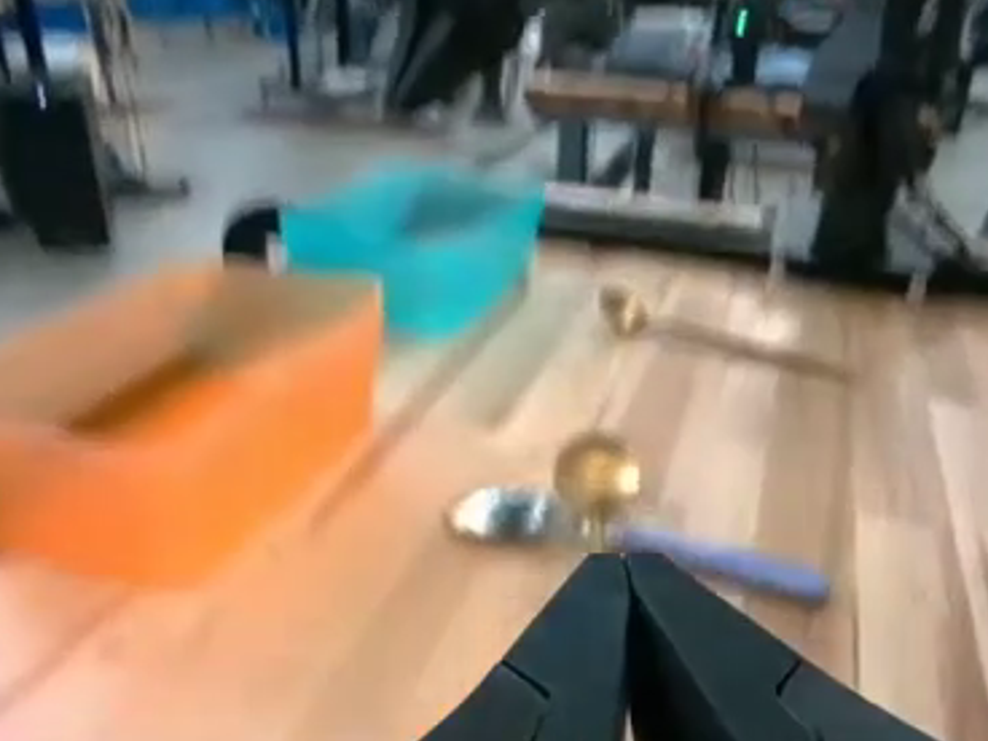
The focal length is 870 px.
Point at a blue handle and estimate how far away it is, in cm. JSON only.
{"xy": [793, 581], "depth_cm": 35.0}
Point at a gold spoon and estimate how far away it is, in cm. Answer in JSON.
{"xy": [626, 312], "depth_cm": 58.5}
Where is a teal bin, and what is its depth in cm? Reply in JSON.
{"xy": [452, 269], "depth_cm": 53.7}
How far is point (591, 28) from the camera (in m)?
0.448
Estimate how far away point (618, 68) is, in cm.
179.8
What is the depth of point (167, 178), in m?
3.934
